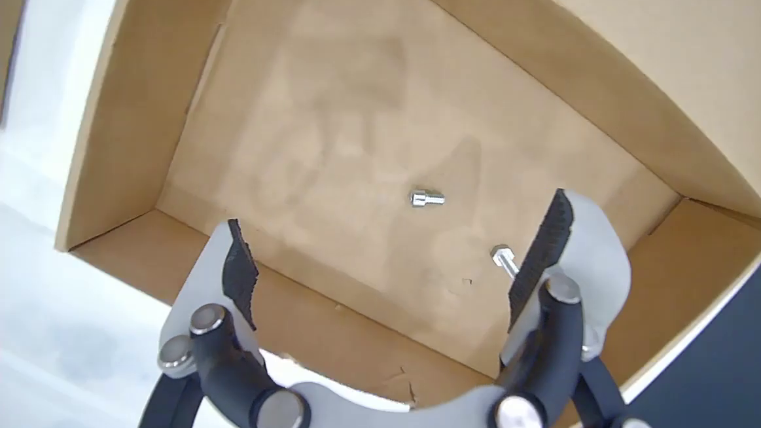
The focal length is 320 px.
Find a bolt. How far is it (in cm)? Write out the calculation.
Pixel: (420, 197)
Edges: (410, 198), (444, 198)
Span in pixels = 444 - 410 = 34 px
Real span: about 2.2 cm
Distance = focal length * real span / span in pixels = 320 * 2.2 / 34 = 20.7 cm
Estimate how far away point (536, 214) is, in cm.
21.3
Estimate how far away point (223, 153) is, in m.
0.200
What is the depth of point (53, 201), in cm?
21.7
